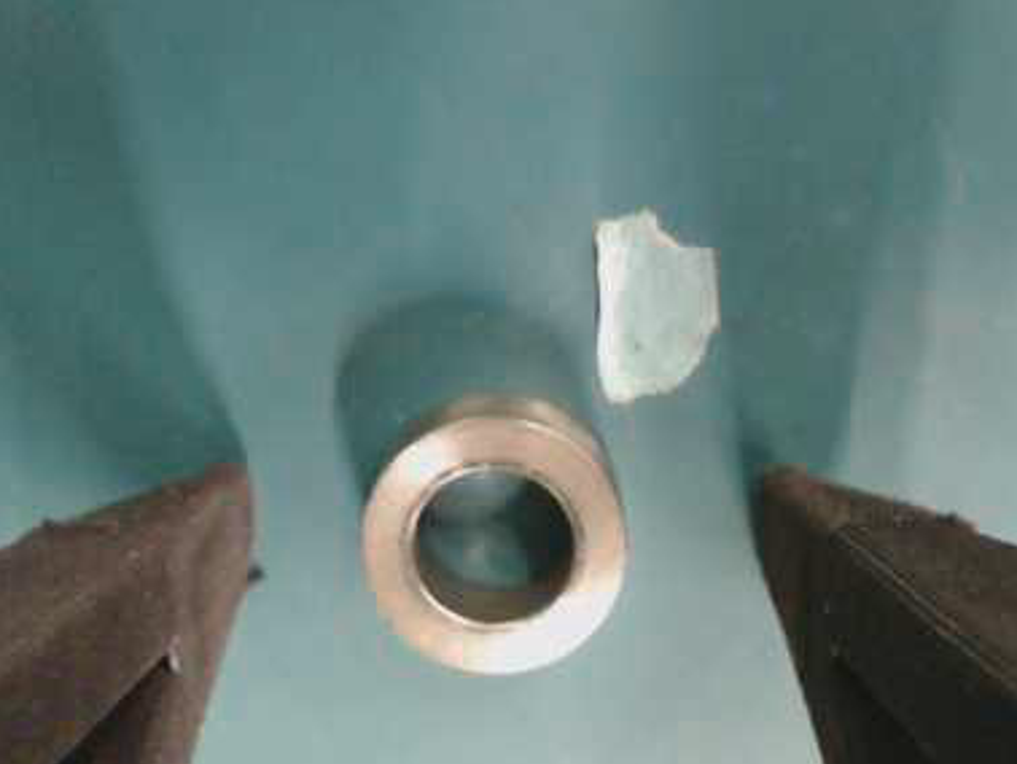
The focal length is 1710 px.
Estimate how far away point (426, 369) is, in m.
0.17
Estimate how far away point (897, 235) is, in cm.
16.4
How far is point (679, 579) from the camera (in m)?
0.17
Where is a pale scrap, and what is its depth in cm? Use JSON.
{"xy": [652, 302], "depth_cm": 16.5}
